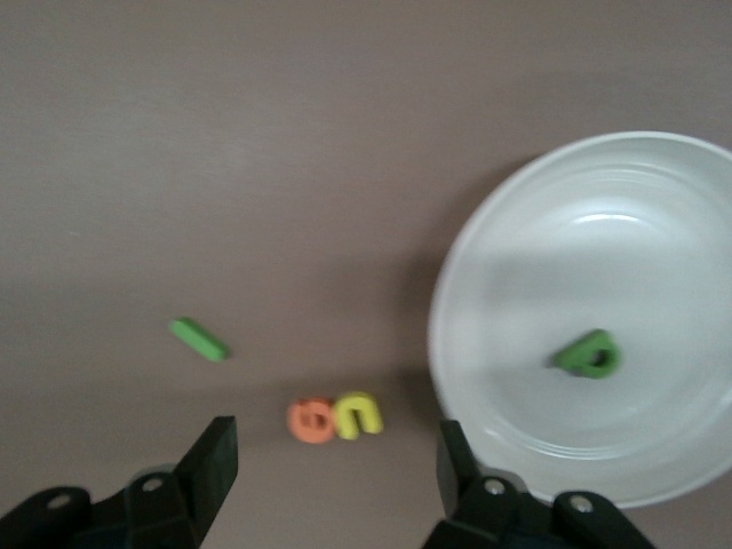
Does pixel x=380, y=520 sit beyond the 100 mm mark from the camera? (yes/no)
yes

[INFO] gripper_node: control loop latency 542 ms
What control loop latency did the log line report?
542 ms

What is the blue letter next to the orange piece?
The letter next to the orange piece is yellow, not blue, and looks like an "n".

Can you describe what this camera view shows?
A round white dish sits on the right with a green letter-like piece inside it. To its left are a small green bar and an orange piece touching a yellow one. Two black gripper fingers reach in from the bottom edge.

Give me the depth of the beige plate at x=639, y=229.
236 mm

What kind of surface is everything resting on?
Everything rests on a plain, smooth, greyish-brown surface.

